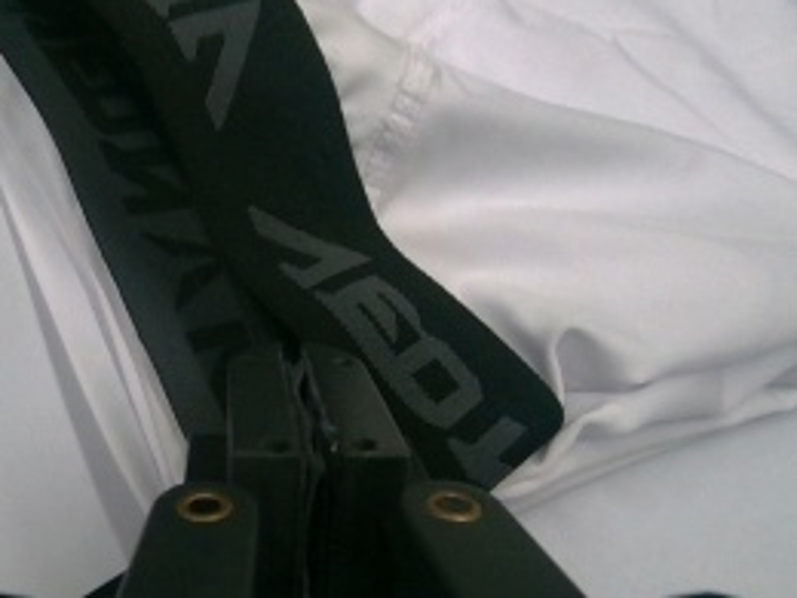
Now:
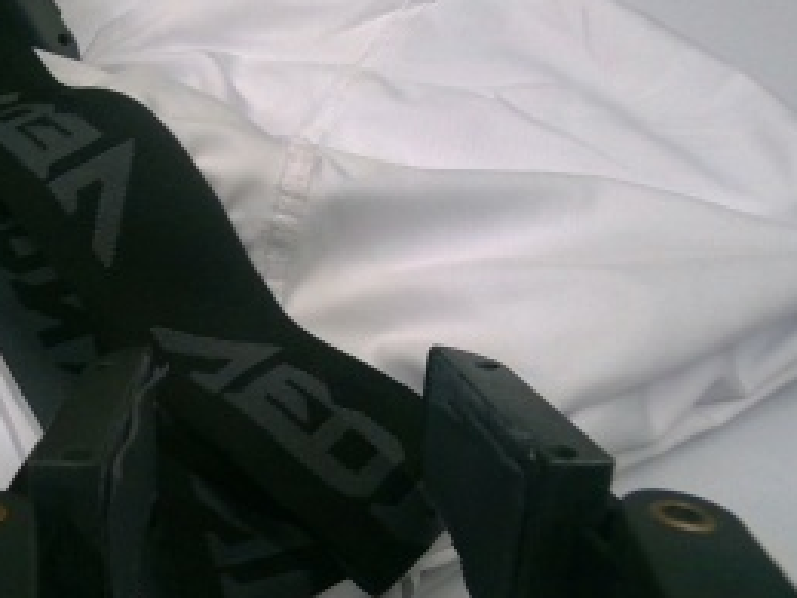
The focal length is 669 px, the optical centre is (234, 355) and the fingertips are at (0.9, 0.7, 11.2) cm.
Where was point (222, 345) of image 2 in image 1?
[315, 242]
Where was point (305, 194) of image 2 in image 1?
[423, 99]
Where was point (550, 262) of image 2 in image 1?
[654, 221]
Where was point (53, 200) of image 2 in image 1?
[173, 45]
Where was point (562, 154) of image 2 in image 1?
[671, 115]
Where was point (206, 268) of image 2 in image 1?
[312, 156]
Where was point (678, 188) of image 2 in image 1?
[782, 171]
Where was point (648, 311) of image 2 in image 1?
[737, 292]
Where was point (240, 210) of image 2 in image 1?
[354, 102]
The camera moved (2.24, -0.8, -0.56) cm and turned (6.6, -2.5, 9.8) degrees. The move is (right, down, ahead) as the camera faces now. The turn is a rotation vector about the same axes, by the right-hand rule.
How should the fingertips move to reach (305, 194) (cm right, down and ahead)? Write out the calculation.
In image 1: (423, 99)
Lens distortion: small
Corrected for the turn = (423, 99) rotated by (-6.6, 2.5, -9.8) degrees = (408, 152)
Parallax in x = 408 − 305 = 103 px
Pixels from centre = 408 − 234 = 174 px
Depth = (focal length × move right − pixels from centre × move ahead) / parallax = (669 × 2.24 − 174 × (-0.56)) / 103 = (1498.56 − (-97.44)) / 103 = 1596 / 103 = 15.5 cm
Right of the camera = (x − centre x) × depth / focal length = (305 − 234) × 15.5 / 669 = 1.6 cm
Down from the camera = (y − centre y) × depth / focal length = (194 − 355) × 15.5 / 669 = -3.7 cm
From the fingertips = (right, down, depth) − fingertips = (1.6, -3.7, 15.5) − (0.9, 0.7, 11.2) = (0.7, -4.4, 4.3) cm
Between the fingers? no
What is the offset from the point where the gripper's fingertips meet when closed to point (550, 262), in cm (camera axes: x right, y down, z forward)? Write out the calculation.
In image 1: (654, 221)
Lens distortion: small
Corrected for the turn = (654, 221) rotated by (-6.6, 2.5, -9.8) degrees = (663, 225)
Parallax in x = 663 − 550 = 113 px
Pixels from centre = 663 − 234 = 429 px
Depth = (focal length × move right − pixels from centre × move ahead) / parallax = (669 × 2.24 − 429 × (-0.56)) / 113 = (1498.56 − (-240.24)) / 113 = 1738.8 / 113 = 15.4 cm
Right of the camera = (x − centre x) × depth / focal length = (550 − 234) × 15.4 / 669 = 7.3 cm
Down from the camera = (y − centre y) × depth / focal length = (262 − 355) × 15.4 / 669 = -2.1 cm
From the fingertips = (right, down, depth) − fingertips = (7.3, -2.1, 15.4) − (0.9, 0.7, 11.2) = (6.4, -2.8, 4.2) cm
Between the fingers? no
